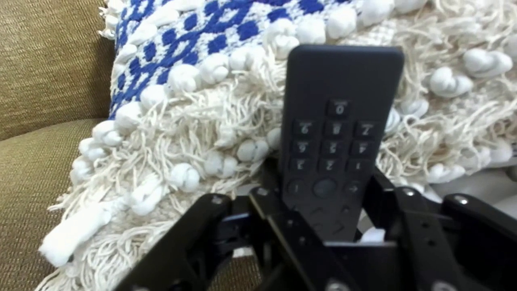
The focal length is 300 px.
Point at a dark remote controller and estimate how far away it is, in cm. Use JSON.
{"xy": [343, 78], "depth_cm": 11.7}
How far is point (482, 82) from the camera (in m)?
0.148
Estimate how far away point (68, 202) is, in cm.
19.4
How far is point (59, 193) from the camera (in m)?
0.361
